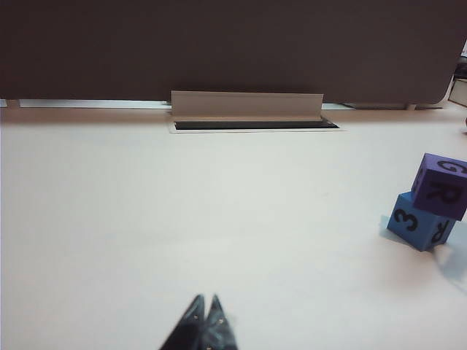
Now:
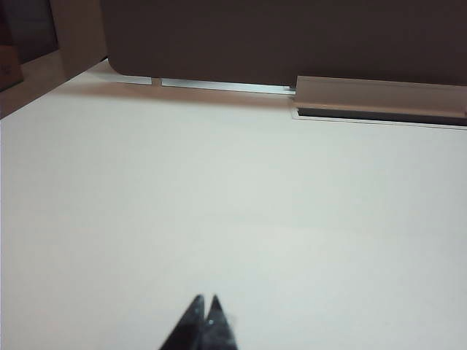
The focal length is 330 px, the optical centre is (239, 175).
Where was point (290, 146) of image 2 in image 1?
[168, 162]
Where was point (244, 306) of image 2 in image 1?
[119, 337]
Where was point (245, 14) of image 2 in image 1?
[108, 30]
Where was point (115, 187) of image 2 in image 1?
out of view
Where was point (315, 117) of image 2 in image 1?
[192, 130]
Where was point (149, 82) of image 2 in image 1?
[4, 104]
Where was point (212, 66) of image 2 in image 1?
[78, 84]
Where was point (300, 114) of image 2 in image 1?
[177, 128]
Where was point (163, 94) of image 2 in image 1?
[24, 117]
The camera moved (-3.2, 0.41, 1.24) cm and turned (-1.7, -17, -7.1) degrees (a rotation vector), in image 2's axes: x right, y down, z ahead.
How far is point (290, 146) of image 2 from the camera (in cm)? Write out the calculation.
Match in image 1: (168, 162)
Lens distortion: small
Without the rotation = (168, 162) rotated by (1.7, 17, 7.1) degrees = (269, 150)
Parallax in x = 269 - 290 = -21 px
Pixels from centre = 269 - 239 = 30 px
Depth = (focal length · move right - pixels from centre · move ahead) / parallax = (330 · (-3.2) - 30 · 1.24) / (-21) = (-1056 - 37.2) / (-21) = -1093.2 / (-21) = 52.1 cm
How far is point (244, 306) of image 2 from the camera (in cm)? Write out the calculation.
Match in image 1: (119, 337)
Lens distortion: small
Without the rotation = (119, 337) rotated by (1.7, 17, 7.1) degrees = (206, 306)
Parallax in x = 206 - 244 = -38 px
Pixels from centre = 206 - 239 = -33 px
Depth = (focal length · move right - pixels from centre · move ahead) / parallax = (330 · (-3.2) - (-33) · 1.24) / (-38) = (-1056 - (-40.92)) / (-38) = -1015.08 / (-38) = 26.7 cm
